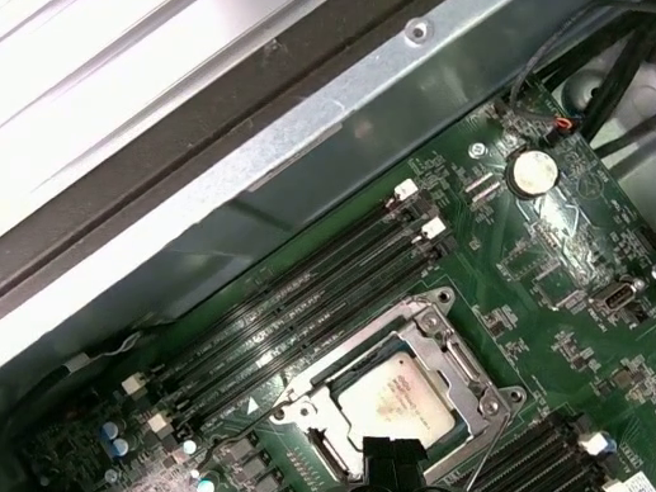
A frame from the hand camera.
### Measure the point at (515, 318) to the point at (184, 179), straight line. (Unit: centimeters)
roughly 18.3 cm

### Need to know the nearer one: the point at (515, 318) or the point at (184, 179).
That would be the point at (184, 179).

### Of the point at (206, 41) and the point at (544, 369), which sits deeper in the scene?
The point at (206, 41) is the more distant one.

### What is the distance between the point at (146, 335) and the point at (326, 294), measured point to point, in centimeters?
The distance is about 8.4 cm.

